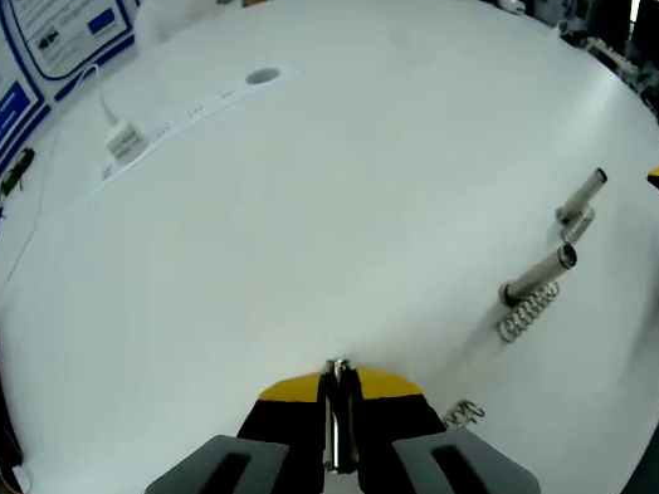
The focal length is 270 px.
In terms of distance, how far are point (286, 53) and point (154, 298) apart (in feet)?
1.10

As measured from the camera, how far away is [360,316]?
0.14 m

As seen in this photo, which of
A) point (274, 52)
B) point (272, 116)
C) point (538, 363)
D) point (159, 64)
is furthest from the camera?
point (159, 64)

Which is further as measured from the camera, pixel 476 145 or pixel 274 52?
pixel 274 52

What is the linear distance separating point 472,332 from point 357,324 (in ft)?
0.21

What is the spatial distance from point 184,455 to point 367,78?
1.163ft

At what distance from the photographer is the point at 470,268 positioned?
5.66 inches

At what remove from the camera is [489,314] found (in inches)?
5.13

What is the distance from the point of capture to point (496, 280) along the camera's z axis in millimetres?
139

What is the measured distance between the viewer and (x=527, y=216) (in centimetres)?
15.6

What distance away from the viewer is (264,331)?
136 mm

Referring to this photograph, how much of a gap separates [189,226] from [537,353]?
9.64 inches

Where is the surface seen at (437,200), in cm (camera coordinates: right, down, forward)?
(7.2, -3.1, 16.6)

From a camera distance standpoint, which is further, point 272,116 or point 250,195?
point 272,116

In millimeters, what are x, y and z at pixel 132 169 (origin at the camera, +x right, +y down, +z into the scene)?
(-201, -80, 210)

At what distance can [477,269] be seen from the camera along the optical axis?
143 mm

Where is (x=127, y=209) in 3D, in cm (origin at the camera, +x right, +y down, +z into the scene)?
(-17.9, -3.4, 18.6)

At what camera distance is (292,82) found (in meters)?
0.25

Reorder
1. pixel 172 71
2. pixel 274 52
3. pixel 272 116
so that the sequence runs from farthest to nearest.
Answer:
pixel 172 71 → pixel 274 52 → pixel 272 116

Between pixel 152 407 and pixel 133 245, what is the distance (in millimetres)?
121

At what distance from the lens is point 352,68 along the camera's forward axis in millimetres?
253

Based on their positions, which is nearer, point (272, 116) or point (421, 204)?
point (421, 204)

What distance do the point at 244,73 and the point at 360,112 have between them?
17.6 centimetres
